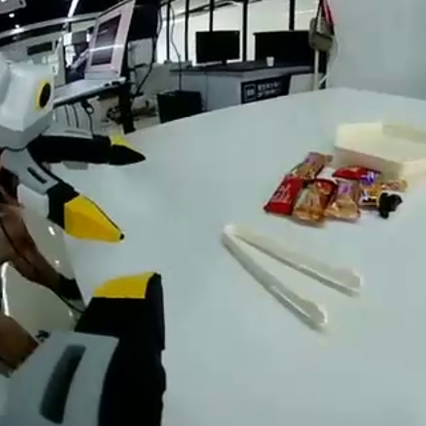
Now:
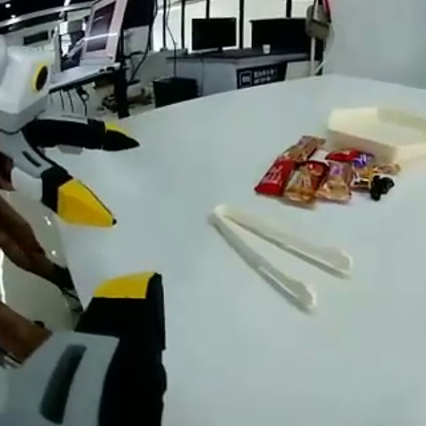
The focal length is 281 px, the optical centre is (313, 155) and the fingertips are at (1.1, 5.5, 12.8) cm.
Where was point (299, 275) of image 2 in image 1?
[311, 294]
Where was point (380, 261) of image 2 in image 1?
[389, 279]
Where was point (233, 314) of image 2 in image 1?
[246, 333]
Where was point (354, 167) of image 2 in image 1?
[362, 184]
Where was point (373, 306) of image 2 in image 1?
[382, 323]
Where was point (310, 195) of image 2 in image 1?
[319, 213]
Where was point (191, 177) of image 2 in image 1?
[199, 195]
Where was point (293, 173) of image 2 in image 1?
[301, 192]
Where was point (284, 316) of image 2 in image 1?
[295, 334]
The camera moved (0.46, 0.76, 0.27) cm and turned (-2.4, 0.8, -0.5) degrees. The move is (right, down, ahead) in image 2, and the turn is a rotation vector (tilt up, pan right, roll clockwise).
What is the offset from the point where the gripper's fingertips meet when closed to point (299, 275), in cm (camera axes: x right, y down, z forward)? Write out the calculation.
Match in image 1: (311, 294)
Lens distortion: too large to triangulate
Depth ≈ 20.3 cm
Right of the camera ≈ -1.1 cm
Down from the camera ≈ 9.2 cm
Offset = (right, down, depth) − fingertips = (-1.1, 9.2, 20.3) − (1.1, 5.5, 12.8) = (-2.2, 3.7, 7.5) cm
Would the fingertips close on that exact spot? no
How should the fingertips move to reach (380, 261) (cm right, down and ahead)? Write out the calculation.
Match in image 1: (389, 279)
Lens distortion: too large to triangulate
Depth ≈ 21.9 cm
Right of the camera ≈ 5.6 cm
Down from the camera ≈ 8.8 cm
Offset = (right, down, depth) − fingertips = (5.6, 8.8, 21.9) − (1.1, 5.5, 12.8) = (4.5, 3.3, 9.1) cm
Would the fingertips close on that exact spot? no
